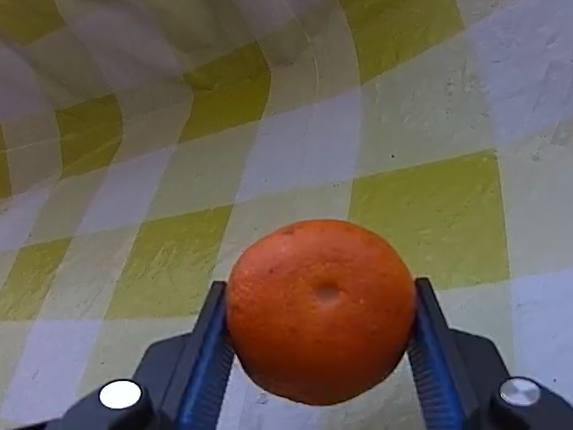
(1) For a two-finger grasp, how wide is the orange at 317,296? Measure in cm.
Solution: Roughly 3.9 cm.
